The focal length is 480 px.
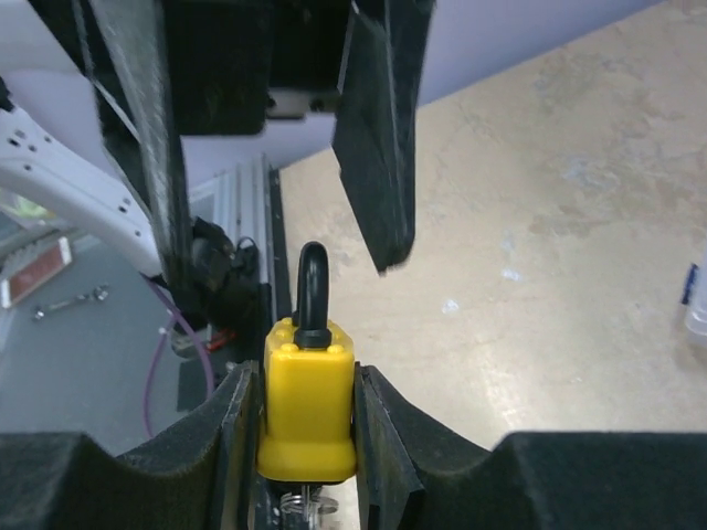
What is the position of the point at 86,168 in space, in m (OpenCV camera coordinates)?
(-0.256, -0.093, 0.440)

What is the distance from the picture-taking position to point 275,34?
168 mm

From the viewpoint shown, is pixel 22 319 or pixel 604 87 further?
pixel 22 319

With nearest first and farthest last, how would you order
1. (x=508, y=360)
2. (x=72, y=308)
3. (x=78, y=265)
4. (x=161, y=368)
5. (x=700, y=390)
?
(x=700, y=390)
(x=508, y=360)
(x=161, y=368)
(x=72, y=308)
(x=78, y=265)

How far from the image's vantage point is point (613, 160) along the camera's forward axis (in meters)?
0.55

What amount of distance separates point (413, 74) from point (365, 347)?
41.2cm

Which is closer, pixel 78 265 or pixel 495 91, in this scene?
pixel 495 91

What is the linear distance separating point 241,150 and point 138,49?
0.70 meters

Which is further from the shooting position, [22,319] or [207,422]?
[22,319]

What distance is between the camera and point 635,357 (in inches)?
16.76

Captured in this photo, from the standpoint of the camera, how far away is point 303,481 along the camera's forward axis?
0.13m

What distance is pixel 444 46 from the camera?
0.69 metres

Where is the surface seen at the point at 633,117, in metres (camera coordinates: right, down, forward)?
(0.317, -0.168, 0.569)

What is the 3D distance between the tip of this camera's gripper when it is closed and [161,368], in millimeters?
528

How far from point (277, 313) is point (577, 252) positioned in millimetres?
343

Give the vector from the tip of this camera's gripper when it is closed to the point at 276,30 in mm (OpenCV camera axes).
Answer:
(-13, -120, 21)

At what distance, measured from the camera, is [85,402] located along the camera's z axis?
62.1 cm

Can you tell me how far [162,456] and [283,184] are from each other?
0.69 meters

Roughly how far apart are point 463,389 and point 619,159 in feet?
1.02

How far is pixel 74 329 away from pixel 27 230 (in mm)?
487

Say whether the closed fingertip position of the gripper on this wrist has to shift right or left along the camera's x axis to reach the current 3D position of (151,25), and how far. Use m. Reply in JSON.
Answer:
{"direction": "left", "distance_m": 0.036}

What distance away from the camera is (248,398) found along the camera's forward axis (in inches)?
4.60

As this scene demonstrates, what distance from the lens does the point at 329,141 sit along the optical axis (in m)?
0.77

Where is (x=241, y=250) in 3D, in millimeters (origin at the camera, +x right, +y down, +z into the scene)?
(-160, -21, 670)

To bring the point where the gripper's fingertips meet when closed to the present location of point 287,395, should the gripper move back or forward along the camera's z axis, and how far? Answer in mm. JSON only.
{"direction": "back", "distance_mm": 22}

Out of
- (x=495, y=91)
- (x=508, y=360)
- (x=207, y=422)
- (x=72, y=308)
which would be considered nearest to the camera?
(x=207, y=422)

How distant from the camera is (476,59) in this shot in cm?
70.7
